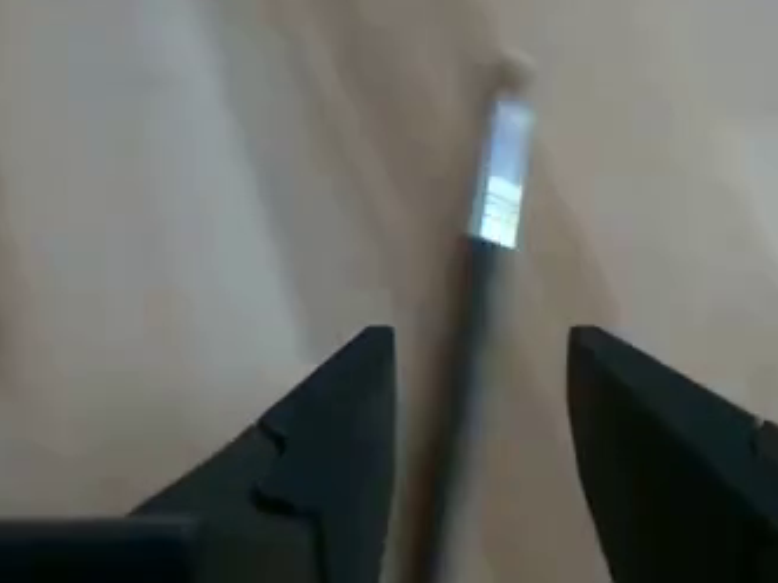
does the gripper's pointing line pass within 0.8 inches of the silver ferrule @ (494, 205)
A. No
B. Yes
-> B
After going 3.3 inches forward, am I still short of the silver ferrule @ (494, 205)?
A. Yes
B. No
-> B
